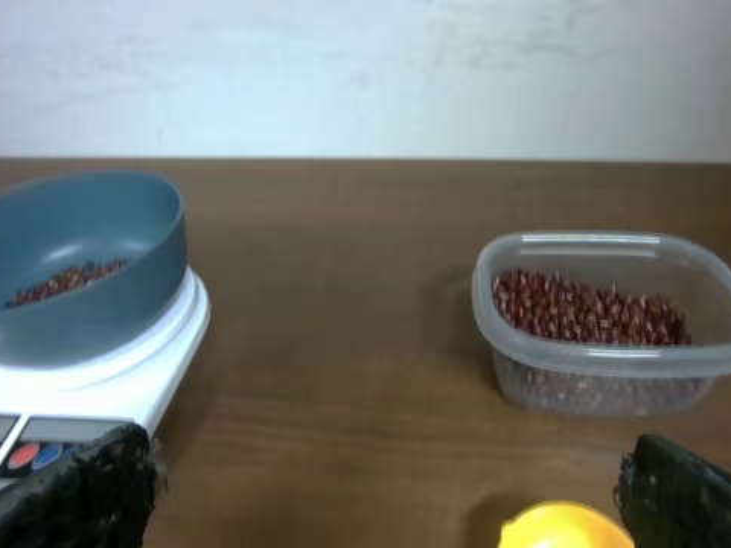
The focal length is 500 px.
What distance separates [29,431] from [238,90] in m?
0.441

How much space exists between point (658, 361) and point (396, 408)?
0.520ft

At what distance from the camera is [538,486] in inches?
10.79

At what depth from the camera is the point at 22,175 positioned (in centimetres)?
64.9

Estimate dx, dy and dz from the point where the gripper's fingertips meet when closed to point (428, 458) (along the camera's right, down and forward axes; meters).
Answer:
(0.033, 0.076, 0.199)

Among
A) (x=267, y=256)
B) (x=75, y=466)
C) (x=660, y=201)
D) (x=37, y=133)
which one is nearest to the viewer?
(x=75, y=466)

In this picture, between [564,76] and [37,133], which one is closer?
[564,76]

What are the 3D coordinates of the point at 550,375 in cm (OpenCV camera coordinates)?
(10.5, 5.7, 27.4)

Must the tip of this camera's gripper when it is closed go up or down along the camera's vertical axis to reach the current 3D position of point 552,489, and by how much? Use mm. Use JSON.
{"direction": "down", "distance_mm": 87}

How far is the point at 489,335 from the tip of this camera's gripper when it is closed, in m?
0.193

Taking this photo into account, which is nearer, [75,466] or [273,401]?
[75,466]

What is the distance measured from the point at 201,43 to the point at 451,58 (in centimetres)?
28.8

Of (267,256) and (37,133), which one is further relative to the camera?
(37,133)

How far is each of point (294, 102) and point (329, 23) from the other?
10.2 centimetres

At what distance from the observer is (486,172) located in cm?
58.9

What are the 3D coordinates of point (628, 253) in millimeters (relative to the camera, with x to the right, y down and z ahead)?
(183, -14, 333)

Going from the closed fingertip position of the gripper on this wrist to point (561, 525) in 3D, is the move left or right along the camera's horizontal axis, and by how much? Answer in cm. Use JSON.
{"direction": "right", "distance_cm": 8.6}

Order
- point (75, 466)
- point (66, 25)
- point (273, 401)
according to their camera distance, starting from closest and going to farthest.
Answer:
point (75, 466) < point (273, 401) < point (66, 25)

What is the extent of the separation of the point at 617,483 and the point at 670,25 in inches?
18.94

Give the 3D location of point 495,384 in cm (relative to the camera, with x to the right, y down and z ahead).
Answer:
(9.0, 7.6, 33.4)

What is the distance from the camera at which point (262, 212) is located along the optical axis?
0.542 m

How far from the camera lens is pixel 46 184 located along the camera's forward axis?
389mm

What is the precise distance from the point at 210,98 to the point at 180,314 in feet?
1.186

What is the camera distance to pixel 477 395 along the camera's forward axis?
329mm

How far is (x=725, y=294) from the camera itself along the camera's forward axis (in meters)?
0.288

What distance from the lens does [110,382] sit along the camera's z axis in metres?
0.327

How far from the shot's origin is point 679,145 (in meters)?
0.574
